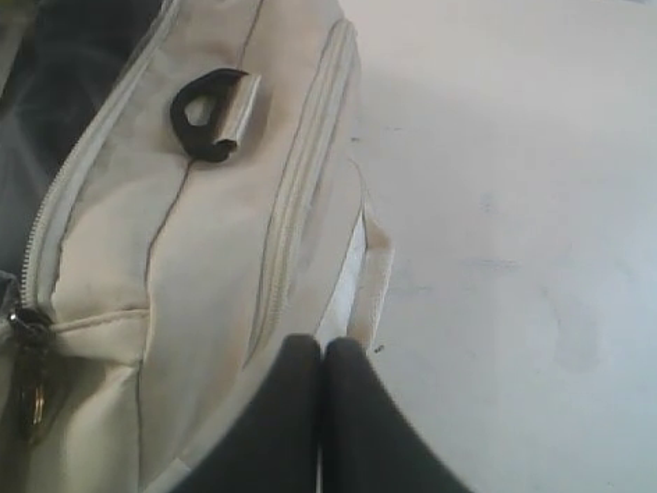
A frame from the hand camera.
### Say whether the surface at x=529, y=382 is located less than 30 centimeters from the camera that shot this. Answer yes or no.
No

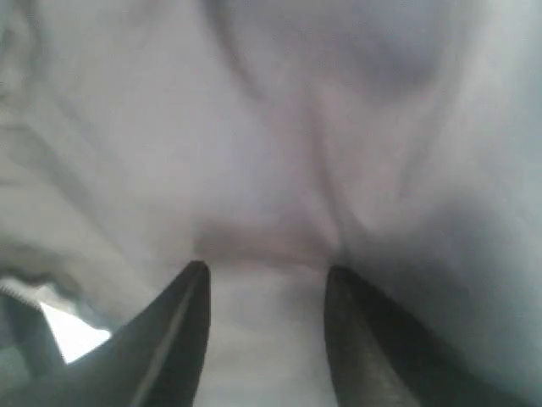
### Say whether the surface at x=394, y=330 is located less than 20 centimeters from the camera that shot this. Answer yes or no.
Yes

